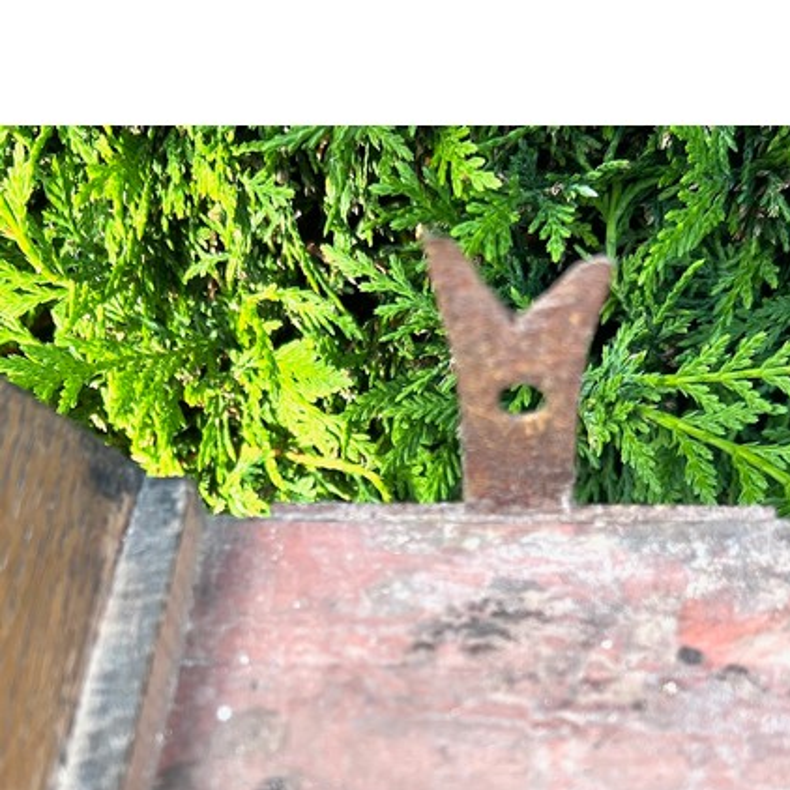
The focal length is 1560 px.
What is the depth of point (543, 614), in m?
0.331
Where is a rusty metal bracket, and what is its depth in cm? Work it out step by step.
Position in the image: (512, 364)
Opposite edges: (453, 242), (525, 508)
Span in pixels = √((525 - 453)² + (508 - 242)²) = 276 px
Actual span ≈ 6.0 cm
Distance = focal length × actual span / span in pixels = 1560 × 6.0 / 276 = 33.9 cm
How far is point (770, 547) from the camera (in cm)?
34.5
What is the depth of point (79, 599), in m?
0.317
